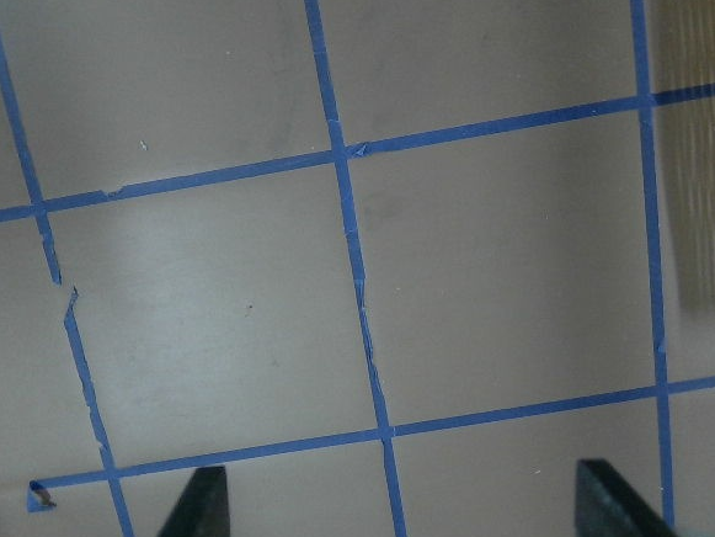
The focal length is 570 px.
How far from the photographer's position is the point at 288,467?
502 millimetres

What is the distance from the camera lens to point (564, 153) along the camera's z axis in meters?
0.45

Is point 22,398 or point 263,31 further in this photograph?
point 22,398

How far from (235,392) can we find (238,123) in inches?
8.76

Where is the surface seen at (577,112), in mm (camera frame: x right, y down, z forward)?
(169, -119, 439)

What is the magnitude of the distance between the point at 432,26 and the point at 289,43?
0.11 metres

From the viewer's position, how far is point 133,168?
44.8 centimetres

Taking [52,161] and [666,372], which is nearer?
[52,161]

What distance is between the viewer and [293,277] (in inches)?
18.36

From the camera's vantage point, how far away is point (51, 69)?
17.03 inches

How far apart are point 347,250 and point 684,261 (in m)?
0.27

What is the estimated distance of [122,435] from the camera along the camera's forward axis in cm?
49.5

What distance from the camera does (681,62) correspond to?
0.43m

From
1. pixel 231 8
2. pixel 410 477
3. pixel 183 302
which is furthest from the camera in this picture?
pixel 410 477

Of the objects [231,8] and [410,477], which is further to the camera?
[410,477]

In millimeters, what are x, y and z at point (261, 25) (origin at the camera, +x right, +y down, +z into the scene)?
(-71, -181, 425)

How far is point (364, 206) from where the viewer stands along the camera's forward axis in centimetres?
45.4

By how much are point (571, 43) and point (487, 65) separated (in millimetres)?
64

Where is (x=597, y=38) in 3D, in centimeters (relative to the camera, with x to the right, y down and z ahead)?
(17.9, -17.1, 42.7)

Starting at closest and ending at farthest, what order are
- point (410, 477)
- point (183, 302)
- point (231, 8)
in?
point (231, 8), point (183, 302), point (410, 477)

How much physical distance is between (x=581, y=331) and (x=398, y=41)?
27.6cm

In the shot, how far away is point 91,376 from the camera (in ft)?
1.59

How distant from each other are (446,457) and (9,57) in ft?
1.57
